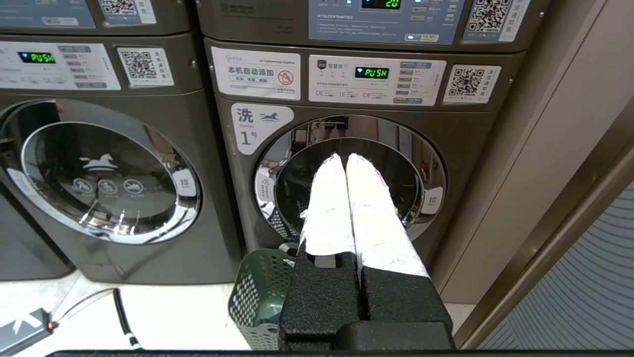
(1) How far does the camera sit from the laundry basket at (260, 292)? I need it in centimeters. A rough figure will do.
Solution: 121 centimeters
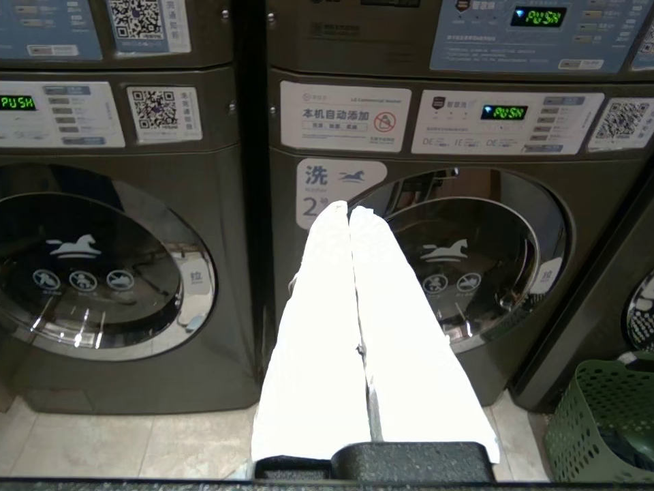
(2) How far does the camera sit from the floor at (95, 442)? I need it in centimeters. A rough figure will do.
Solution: 119 centimeters
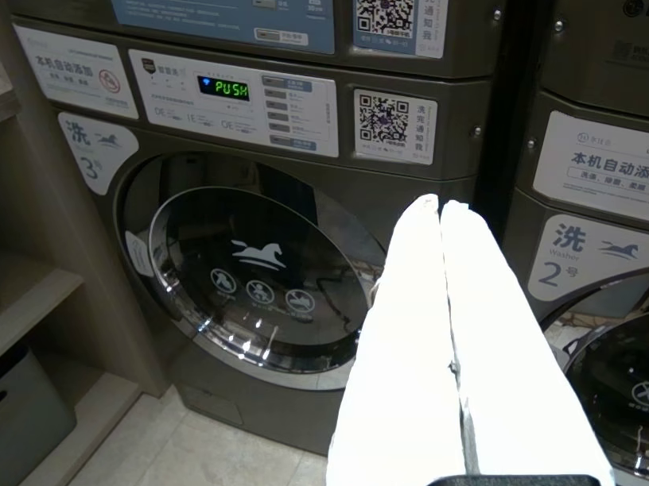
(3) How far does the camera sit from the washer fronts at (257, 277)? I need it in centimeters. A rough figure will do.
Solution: 93 centimeters
